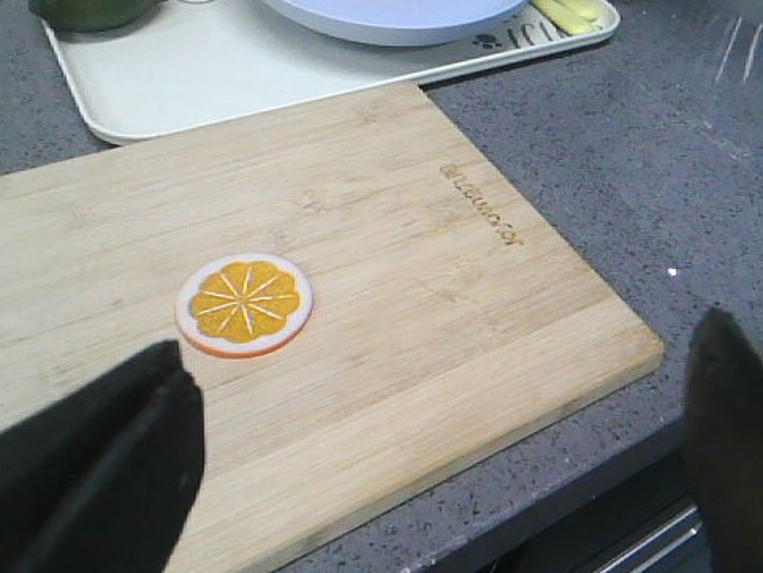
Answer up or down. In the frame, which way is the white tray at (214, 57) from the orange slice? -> up
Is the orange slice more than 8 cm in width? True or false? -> False.
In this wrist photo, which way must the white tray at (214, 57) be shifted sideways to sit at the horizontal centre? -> right
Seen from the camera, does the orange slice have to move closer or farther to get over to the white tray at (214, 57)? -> farther
